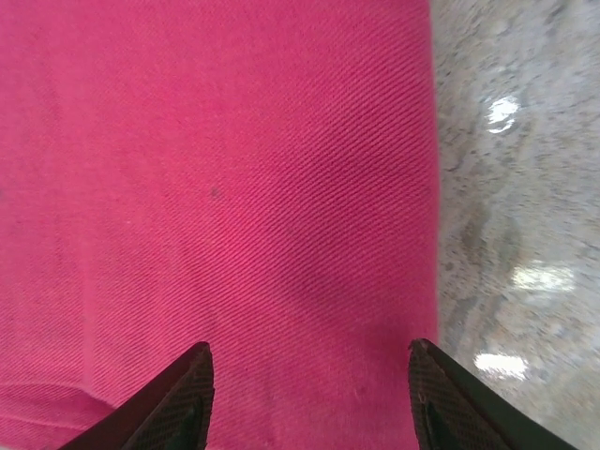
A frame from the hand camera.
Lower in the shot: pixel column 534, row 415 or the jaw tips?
In the shot, pixel column 534, row 415 appears lower than the jaw tips.
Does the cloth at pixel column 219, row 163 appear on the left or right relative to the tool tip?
Left, I think.
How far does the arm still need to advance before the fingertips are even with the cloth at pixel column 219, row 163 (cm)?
Close to 5.0 cm.
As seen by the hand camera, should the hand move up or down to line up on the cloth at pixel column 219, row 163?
Go up to aim at the cloth at pixel column 219, row 163.
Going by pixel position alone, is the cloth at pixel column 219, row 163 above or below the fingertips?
In the picture, the cloth at pixel column 219, row 163 is above the fingertips.
